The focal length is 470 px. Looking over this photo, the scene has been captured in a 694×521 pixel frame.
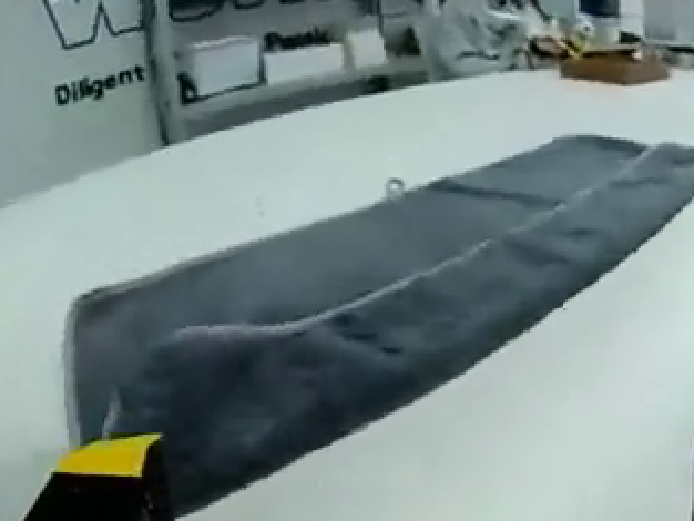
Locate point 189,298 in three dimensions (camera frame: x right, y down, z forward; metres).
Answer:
(-0.126, 0.030, 0.360)

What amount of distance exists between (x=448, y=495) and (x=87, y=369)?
9.90 inches

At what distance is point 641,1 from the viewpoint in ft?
12.030

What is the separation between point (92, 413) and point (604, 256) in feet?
1.262

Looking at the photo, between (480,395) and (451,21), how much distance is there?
1.720 m

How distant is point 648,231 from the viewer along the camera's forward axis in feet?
1.158

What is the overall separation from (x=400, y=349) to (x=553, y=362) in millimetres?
92

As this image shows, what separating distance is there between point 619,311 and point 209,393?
264mm

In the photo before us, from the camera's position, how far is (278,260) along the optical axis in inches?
15.90

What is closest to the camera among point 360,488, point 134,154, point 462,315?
point 360,488

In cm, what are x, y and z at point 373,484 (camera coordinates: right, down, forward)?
(0.9, 10.6, 20.5)

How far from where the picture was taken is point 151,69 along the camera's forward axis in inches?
91.26

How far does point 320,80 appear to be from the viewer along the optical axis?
7.764 feet

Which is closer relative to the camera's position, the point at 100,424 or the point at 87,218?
the point at 100,424

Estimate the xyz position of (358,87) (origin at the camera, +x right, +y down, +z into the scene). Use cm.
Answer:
(4.8, -111.3, 290.5)

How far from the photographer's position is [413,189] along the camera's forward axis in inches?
20.06

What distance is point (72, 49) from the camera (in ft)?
6.678

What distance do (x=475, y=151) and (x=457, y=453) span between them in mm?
506

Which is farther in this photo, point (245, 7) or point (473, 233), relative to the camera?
point (245, 7)

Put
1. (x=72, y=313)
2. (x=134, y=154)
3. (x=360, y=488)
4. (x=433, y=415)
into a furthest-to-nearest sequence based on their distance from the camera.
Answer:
(x=134, y=154) → (x=72, y=313) → (x=433, y=415) → (x=360, y=488)

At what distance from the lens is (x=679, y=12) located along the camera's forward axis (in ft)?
12.936

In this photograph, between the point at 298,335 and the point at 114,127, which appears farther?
the point at 114,127

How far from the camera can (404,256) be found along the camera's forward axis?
0.382 metres
